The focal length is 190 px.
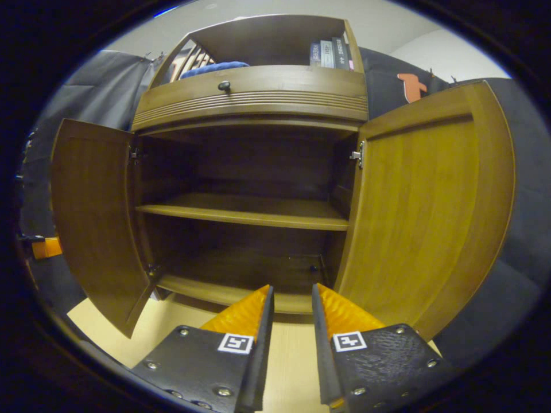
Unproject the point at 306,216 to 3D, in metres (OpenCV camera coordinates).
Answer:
(0.069, 0.026, 0.405)

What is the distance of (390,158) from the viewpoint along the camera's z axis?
203 millimetres

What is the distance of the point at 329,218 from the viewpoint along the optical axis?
398 mm

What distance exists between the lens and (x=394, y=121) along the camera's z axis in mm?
178

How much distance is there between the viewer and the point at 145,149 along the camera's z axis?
37.2 centimetres

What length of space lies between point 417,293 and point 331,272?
38.3 centimetres

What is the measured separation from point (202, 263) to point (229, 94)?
633 millimetres

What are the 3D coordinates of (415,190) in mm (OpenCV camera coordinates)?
(149, -21, 152)

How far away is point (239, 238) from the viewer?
2.434ft

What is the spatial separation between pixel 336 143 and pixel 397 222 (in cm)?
42.8

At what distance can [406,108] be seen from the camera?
5.75 inches

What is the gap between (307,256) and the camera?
28.87 inches

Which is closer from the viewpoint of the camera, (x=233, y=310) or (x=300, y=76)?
(x=233, y=310)

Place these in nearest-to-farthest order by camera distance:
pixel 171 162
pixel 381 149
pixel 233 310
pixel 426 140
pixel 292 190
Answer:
pixel 233 310
pixel 426 140
pixel 381 149
pixel 171 162
pixel 292 190

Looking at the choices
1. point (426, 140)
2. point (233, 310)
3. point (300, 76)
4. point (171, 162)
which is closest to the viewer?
point (233, 310)

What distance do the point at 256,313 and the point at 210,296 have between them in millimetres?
466

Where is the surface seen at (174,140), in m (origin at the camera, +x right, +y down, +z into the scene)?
(-0.325, -0.237, 0.483)

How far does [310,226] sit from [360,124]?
0.832 feet

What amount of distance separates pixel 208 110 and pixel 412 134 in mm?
351

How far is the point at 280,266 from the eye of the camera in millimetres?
671

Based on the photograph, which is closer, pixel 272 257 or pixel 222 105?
pixel 222 105

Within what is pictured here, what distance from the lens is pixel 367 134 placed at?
0.856 feet

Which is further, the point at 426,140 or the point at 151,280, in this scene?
the point at 151,280
